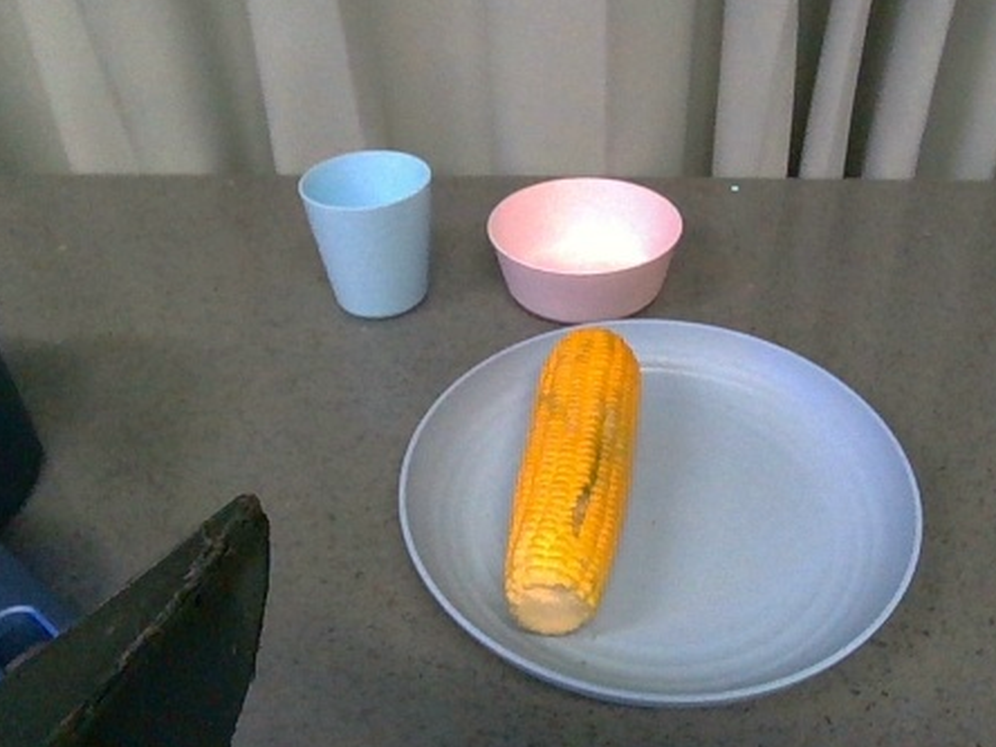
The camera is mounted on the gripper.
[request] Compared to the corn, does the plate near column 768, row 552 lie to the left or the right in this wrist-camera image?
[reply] right
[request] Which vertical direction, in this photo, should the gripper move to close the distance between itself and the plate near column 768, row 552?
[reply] down
